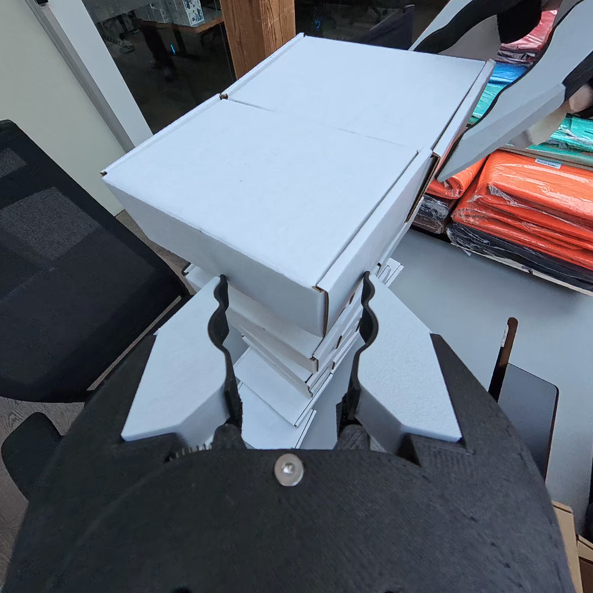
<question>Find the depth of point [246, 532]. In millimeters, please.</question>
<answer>About 42 millimeters</answer>
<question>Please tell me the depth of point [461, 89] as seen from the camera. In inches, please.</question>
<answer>About 6.1 inches</answer>
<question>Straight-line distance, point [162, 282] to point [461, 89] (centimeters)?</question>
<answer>About 82.0 centimeters</answer>
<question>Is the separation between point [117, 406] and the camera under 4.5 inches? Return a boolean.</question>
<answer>True</answer>
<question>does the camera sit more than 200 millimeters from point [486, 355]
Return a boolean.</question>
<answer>True</answer>
